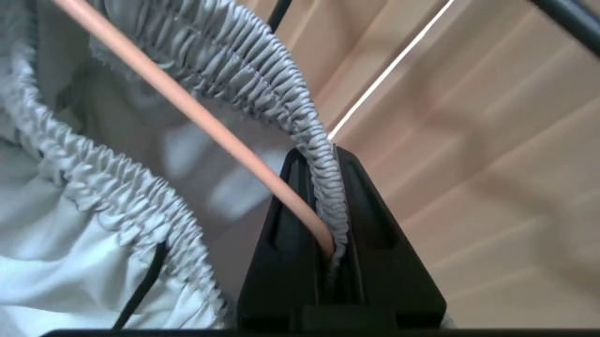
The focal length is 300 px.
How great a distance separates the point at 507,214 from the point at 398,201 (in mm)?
216

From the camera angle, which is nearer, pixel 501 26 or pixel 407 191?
pixel 501 26

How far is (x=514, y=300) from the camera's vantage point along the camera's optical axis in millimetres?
631

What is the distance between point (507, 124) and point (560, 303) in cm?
36.4

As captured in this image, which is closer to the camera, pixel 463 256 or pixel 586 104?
pixel 586 104

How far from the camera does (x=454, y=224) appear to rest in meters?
0.66

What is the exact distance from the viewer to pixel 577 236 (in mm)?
529

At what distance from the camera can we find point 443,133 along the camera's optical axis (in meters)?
0.60

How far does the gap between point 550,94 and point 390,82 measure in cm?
25.9

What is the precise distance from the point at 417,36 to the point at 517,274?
1.675 ft

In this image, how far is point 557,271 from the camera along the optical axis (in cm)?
56.5

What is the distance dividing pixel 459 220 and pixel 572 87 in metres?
0.31

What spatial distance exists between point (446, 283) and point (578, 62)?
51.1cm

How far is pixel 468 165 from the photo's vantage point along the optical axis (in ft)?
1.96

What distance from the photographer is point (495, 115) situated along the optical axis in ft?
1.77

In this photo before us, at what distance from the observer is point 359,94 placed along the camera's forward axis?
2.152 ft

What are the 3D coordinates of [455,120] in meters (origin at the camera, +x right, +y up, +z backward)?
(0.301, 0.096, -0.583)

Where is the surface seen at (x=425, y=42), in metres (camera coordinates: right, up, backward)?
(0.229, 0.231, -0.549)

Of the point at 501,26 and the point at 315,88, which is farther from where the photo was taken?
the point at 315,88

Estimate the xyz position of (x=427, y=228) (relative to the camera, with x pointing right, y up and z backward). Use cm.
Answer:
(30.0, -13.6, -71.0)

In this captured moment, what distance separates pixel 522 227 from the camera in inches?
22.83
